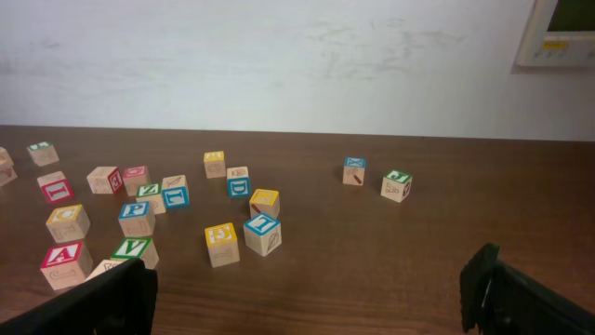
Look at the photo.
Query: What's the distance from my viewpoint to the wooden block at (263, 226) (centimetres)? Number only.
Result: 33.4
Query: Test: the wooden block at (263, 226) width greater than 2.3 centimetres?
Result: yep
